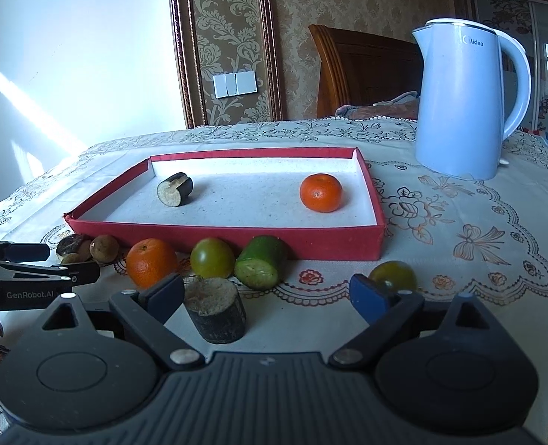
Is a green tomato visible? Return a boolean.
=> True
